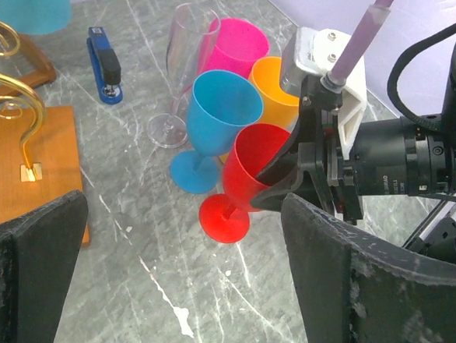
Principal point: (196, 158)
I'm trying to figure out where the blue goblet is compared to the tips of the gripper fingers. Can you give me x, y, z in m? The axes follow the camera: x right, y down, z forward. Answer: (0.043, -0.084, 0.279)
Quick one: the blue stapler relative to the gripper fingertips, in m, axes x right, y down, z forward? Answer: (-0.127, -0.148, 0.347)
